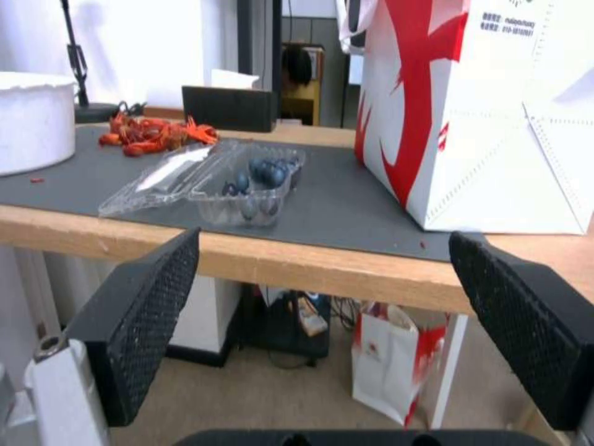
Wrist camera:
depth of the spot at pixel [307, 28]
approx. 102.5 in
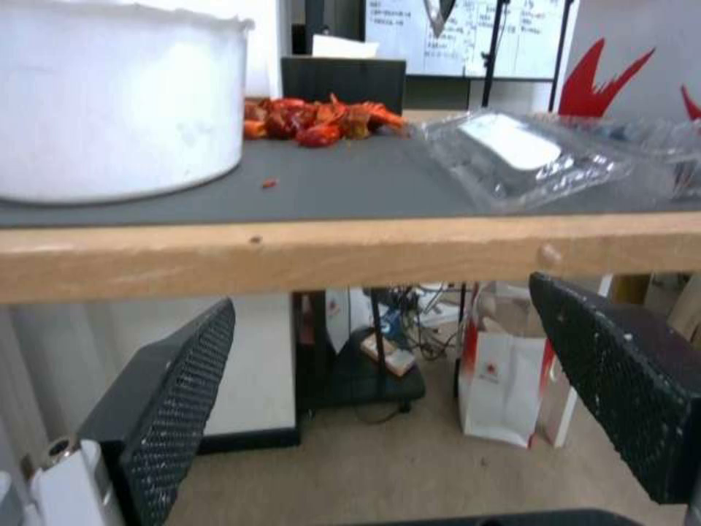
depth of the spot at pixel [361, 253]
approx. 7.7 in
